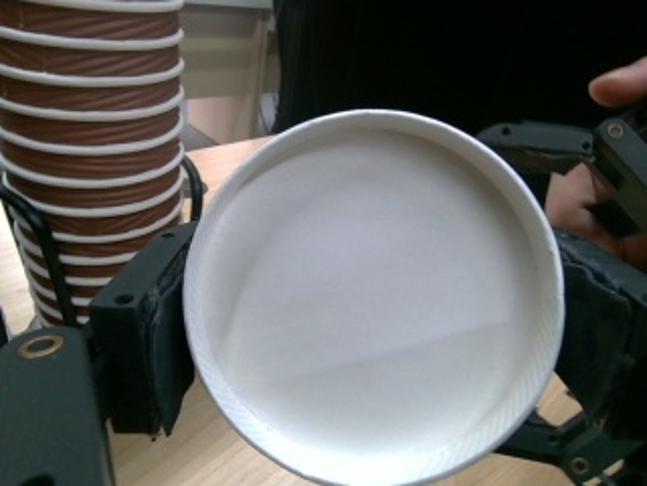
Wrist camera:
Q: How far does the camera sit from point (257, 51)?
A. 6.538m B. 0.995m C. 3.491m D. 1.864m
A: D.
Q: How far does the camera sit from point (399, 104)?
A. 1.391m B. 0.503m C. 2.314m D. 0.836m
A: A.
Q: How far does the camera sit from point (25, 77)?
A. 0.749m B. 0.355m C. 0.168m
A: C.
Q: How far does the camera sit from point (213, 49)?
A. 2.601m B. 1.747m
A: B.
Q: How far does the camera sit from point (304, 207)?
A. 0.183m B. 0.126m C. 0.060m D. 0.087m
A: D.
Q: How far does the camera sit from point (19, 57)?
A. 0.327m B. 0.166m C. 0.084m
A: B.
